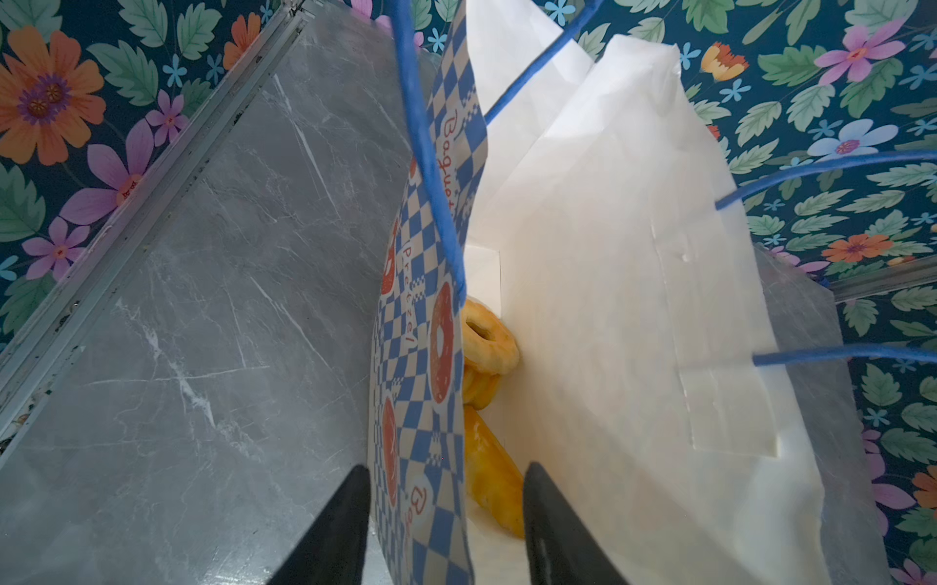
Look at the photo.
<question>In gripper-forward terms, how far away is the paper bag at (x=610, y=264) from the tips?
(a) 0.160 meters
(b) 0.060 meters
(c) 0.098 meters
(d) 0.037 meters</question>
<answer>(a) 0.160 meters</answer>
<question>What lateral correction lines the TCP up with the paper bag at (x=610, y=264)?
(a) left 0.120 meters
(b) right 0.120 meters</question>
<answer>(b) right 0.120 meters</answer>
